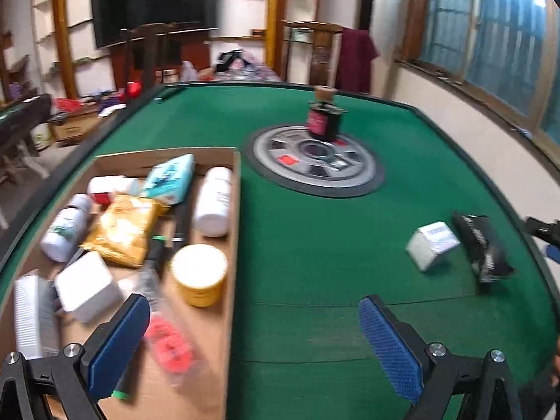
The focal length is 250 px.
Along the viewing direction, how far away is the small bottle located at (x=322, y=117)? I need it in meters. 0.367 m
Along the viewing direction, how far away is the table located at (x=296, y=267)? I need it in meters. 0.221 m
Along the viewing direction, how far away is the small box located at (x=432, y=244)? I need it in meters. 0.198 m
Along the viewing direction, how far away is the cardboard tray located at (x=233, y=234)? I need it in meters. 0.197 m
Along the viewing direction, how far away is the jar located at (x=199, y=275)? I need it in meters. 0.168 m
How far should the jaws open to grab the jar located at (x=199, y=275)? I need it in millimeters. 39 mm
